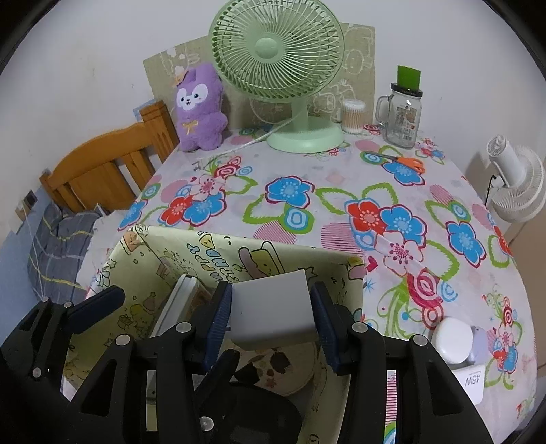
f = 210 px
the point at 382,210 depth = 26.8 cm
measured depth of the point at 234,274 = 16.5 cm
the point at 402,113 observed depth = 32.3 cm
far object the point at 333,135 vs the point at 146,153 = the point at 146,153
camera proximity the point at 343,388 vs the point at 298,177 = the point at 343,388
